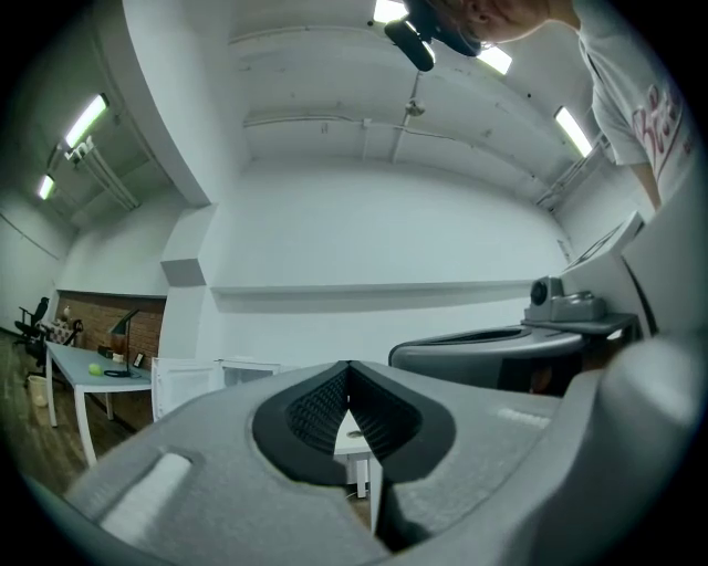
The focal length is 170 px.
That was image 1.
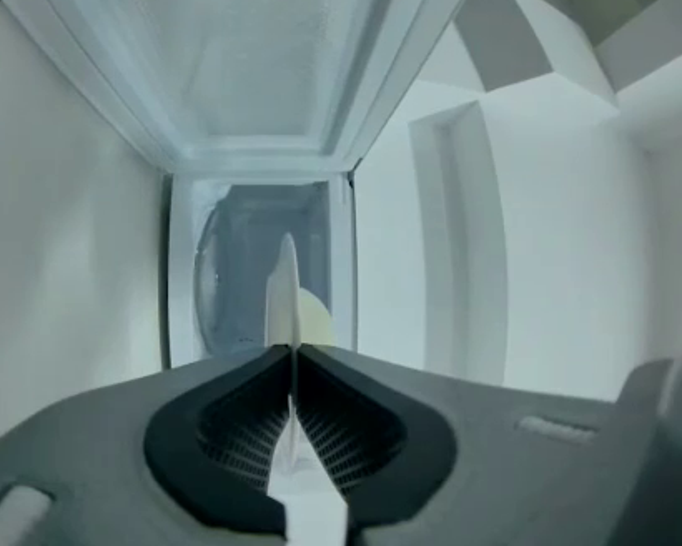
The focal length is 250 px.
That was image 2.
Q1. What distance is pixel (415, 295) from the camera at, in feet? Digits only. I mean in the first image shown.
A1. 4.2

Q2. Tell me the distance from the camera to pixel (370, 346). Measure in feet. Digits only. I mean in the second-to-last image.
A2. 3.6

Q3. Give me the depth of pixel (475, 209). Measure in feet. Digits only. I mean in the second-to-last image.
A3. 5.3

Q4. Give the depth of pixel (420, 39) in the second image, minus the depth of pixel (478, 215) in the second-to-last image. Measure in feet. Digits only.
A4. -4.8

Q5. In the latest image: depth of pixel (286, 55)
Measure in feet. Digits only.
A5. 0.4

